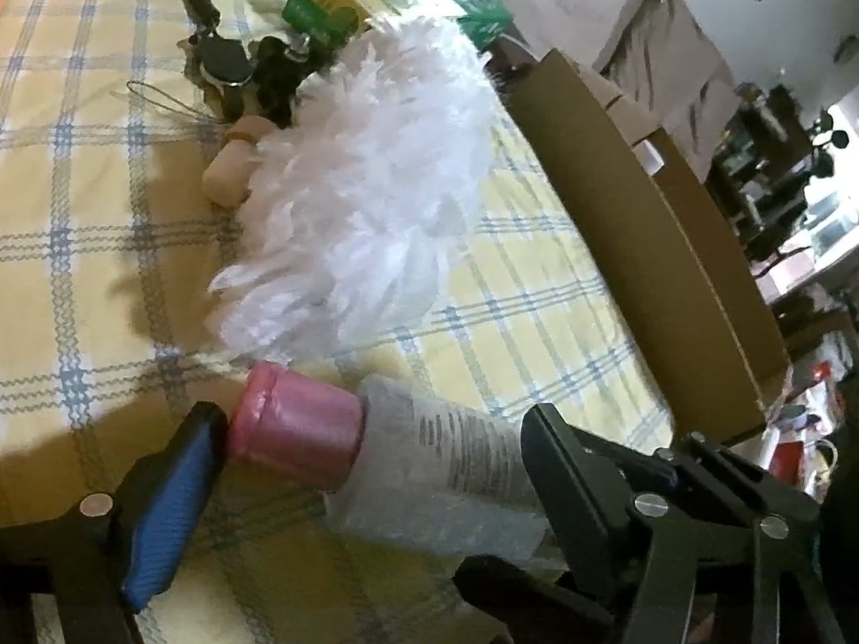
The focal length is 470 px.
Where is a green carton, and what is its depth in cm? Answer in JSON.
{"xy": [379, 3], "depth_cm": 22.6}
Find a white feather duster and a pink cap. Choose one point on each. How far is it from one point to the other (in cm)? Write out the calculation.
White feather duster: pixel (372, 178), depth ≈ 11.8 cm
Pink cap: pixel (303, 434), depth ≈ 10.3 cm
Gap across the image ≈ 6.3 cm
Depth gap = 11.8 − 10.3 = 1.5 cm
Straight-line distance = √(gap across the image² + depth gap²) = √(6.3² + 1.5²) = 6.5 cm
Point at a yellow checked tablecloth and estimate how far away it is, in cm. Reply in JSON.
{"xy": [75, 270], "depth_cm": 12.3}
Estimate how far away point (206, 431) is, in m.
0.099
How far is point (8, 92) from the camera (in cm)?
13.2
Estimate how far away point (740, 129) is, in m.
1.989
